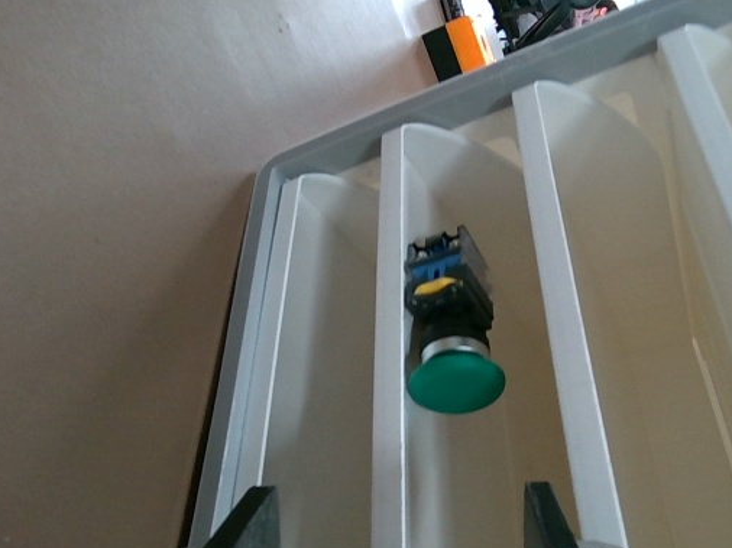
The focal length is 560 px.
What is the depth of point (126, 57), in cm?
24.1
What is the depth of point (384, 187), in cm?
26.9
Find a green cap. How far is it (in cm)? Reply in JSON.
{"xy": [457, 382], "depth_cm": 21.9}
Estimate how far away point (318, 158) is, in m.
0.300
